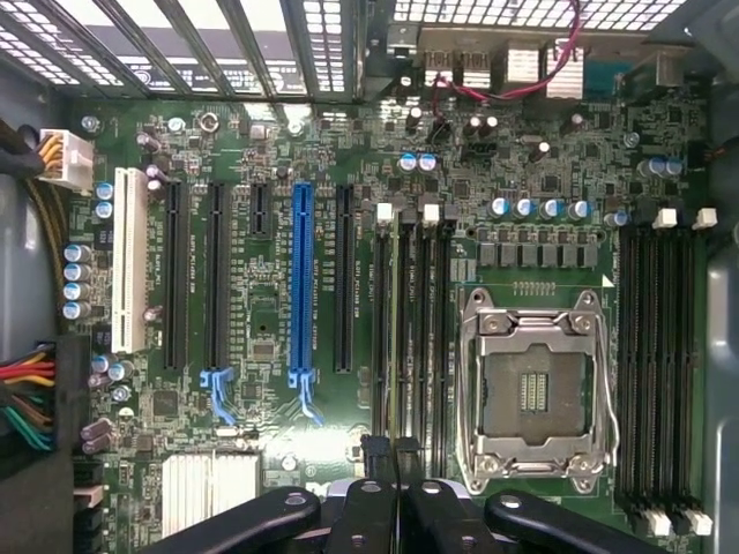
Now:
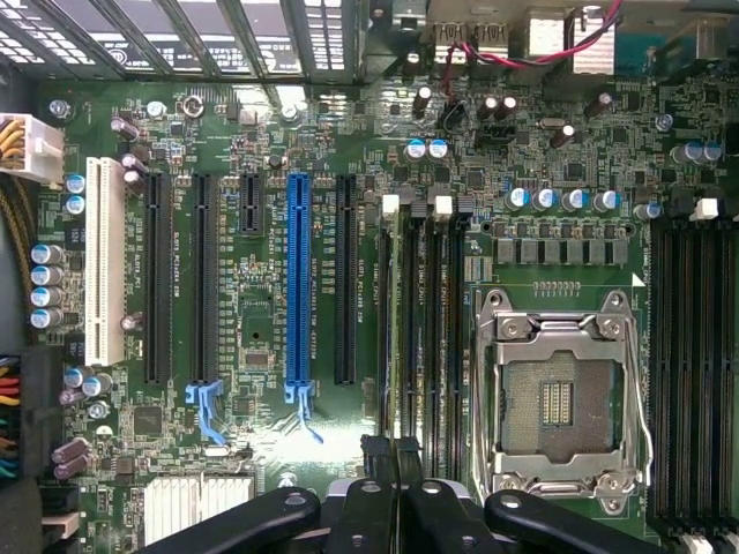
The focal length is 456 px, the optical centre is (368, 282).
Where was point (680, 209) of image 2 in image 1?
[643, 218]
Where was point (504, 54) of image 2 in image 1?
[486, 79]
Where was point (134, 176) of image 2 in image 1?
[156, 184]
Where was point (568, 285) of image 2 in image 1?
[544, 285]
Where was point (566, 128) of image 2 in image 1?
[542, 145]
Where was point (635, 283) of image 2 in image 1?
[605, 284]
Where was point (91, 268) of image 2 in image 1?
[118, 266]
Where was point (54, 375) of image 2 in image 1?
[83, 361]
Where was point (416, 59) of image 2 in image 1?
[408, 82]
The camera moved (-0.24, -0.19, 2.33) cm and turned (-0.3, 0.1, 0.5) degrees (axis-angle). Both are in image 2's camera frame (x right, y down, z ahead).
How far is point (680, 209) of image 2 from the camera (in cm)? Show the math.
Same point in image 1: (643, 218)
Lens distortion: small
Corrected for the turn = (643, 218) rotated by (0.3, -0.1, -0.5) degrees = (642, 213)
Shift in x = 642 - 680 = -38 px
Pixels from centre = 642 - 368 = 274 px
Depth = (focal length * move right - pixels from centre * move ahead) / shift = (456 * (-0.24) - 274 * 2.33) / (-38) = (-109.44 - 638.42) / (-38) = -747.86 / (-38) = 19.7 cm
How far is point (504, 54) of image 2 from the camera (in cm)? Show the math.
Same point in image 1: (486, 79)
Lens distortion: small
Corrected for the turn = (486, 79) rotated by (0.3, -0.1, -0.5) degrees = (484, 75)
Shift in y = 75 - 54 = 21 px
Pixels from centre = 75 - 282 = -207 px
Depth = (focal length * move down - pixels from centre * move ahead) / shift = (456 * (-0.19) - (-207) * 2.33) / 21 = (-86.64 - (-482.31)) / 21 = 395.67 / 21 = 18.8 cm
